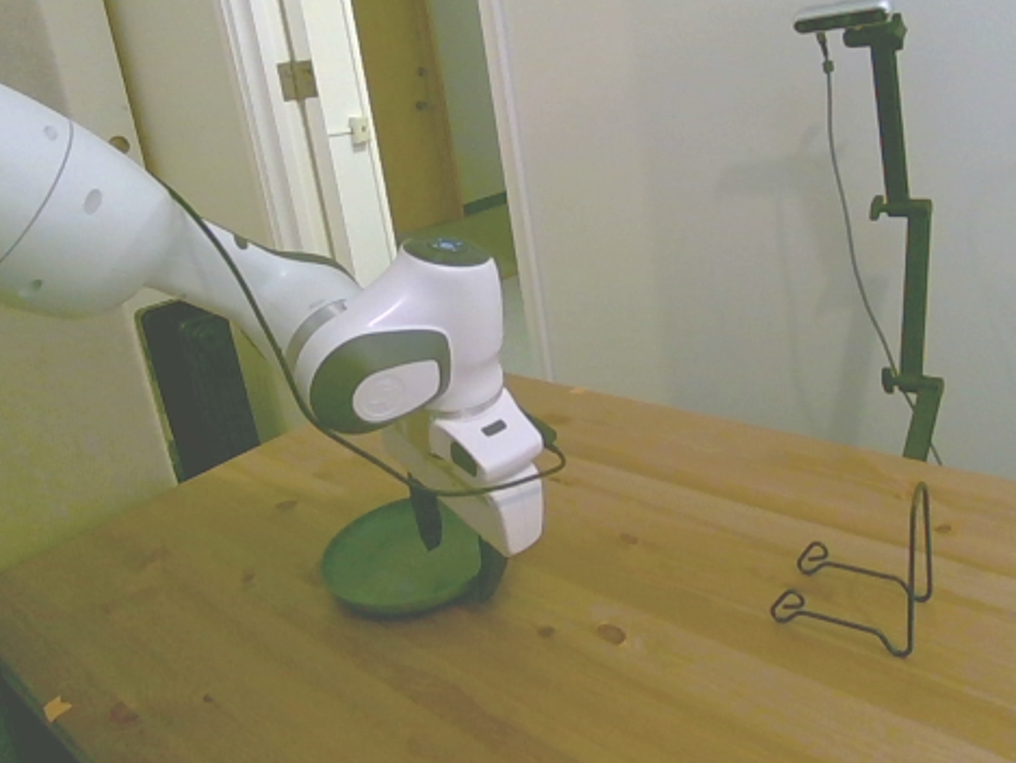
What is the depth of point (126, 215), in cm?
47.2
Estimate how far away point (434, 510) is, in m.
0.834
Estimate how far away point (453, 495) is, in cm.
75.5
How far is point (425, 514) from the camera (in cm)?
82.7
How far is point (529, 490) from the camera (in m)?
0.703
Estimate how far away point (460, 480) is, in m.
0.742
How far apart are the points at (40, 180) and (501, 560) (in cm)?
50.5
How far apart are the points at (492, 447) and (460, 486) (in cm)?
7.7
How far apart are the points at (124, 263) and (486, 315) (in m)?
0.271
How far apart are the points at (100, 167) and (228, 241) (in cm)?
17.6
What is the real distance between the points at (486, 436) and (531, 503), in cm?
6.9
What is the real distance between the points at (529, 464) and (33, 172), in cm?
42.6
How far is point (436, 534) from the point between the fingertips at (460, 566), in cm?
4.2
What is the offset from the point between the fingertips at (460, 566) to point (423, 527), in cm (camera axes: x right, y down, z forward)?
-3.8, -3.5, 1.0
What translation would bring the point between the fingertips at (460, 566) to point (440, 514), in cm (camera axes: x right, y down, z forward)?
-2.1, -4.6, 1.4
